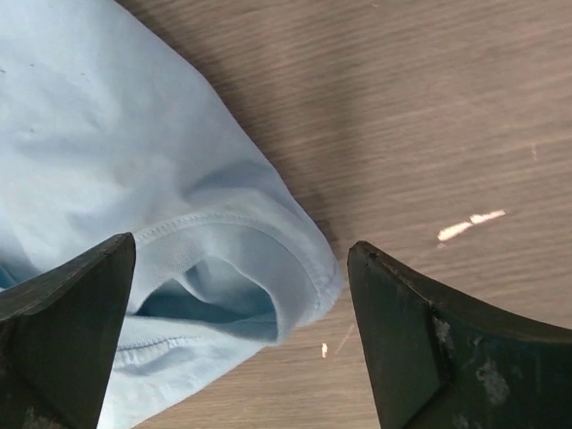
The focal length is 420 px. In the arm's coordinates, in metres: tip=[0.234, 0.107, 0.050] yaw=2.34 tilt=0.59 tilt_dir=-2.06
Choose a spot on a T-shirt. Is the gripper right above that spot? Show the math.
T-shirt: pixel (37, 136)
Where the gripper would land: (250, 227)
Offset right in the picture ≈ -0.087 m
Offset up in the picture ≈ 0.034 m
Picture right, in the arm's axes = (cos(yaw), sin(yaw)) = (cos(2.34), sin(2.34)) = (-0.696, 0.718)
Picture up, in the arm's axes = (-sin(yaw), cos(yaw)) = (-0.718, -0.696)
Move = offset right × picture right + offset up × picture up = -0.087 × (-0.696, 0.718) + 0.034 × (-0.718, -0.696) = (0.036, -0.086) m
New position = tip + move = (0.234, 0.107) + (0.036, -0.086) = (0.270, 0.021) m
Distance to move = √(0.036² + (-0.086)²) = 0.093 m
Lined up (within 0.02 m)? 0.093 ≥ 0.02, so no
